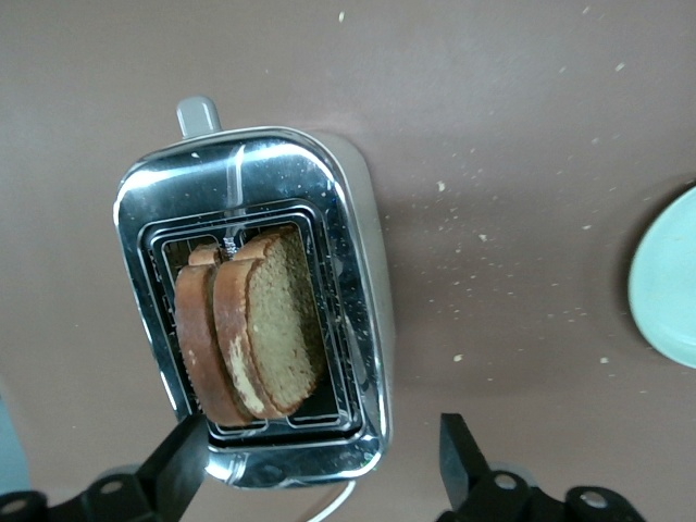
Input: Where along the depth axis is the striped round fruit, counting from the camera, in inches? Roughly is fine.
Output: Not in this picture.
Input: Compute the depth of the pale green plate in camera coordinates. Report lengths in inches. Roughly is fine.
Output: 16 inches.
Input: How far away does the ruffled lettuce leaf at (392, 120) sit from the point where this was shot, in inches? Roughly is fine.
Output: Not visible.
Input: Work out how far the toaster at (358, 273) is from the camera's viewpoint. Report lengths in inches. Roughly is fine.
Output: 10 inches.
Input: How far does pixel (85, 231) lie from the point of view of this shot, in inches? Roughly is fine.
Output: 18 inches.
